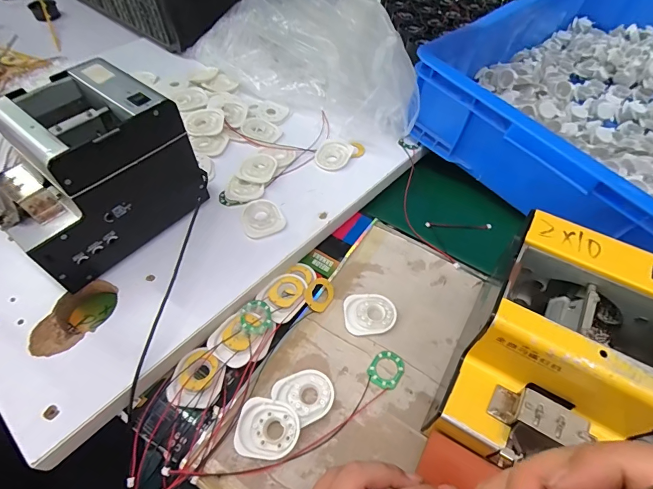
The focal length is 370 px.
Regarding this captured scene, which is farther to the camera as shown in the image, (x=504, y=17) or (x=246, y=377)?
(x=504, y=17)

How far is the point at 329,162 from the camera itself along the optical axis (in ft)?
1.713

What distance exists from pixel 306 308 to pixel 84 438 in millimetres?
234

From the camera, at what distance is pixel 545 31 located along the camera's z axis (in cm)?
70.6

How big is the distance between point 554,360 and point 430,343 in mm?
160

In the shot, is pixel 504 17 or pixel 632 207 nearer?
pixel 632 207

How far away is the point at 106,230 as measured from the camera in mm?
380

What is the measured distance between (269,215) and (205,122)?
204 millimetres

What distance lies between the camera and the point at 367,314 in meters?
0.415

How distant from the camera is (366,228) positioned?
489 millimetres

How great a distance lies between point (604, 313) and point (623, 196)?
0.143 m

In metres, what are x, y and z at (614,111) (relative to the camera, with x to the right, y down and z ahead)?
(0.476, -0.221, 0.605)

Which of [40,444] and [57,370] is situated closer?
[40,444]

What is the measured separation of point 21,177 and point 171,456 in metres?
0.294

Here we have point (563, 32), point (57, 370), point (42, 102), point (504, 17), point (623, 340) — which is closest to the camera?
point (623, 340)

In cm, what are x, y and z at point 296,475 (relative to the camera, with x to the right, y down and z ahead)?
(-2.6, 20.2, 32.6)

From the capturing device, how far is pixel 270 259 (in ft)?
1.401

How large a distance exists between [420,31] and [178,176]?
527 mm

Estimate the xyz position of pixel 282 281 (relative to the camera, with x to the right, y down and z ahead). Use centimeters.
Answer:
(-5.0, 4.3, 42.5)

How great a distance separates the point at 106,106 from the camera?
384mm

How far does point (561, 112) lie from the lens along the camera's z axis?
56.0 centimetres

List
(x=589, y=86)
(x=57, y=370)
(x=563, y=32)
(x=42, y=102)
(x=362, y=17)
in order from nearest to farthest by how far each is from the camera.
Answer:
(x=57, y=370) < (x=42, y=102) < (x=362, y=17) < (x=589, y=86) < (x=563, y=32)

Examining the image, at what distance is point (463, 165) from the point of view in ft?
1.698
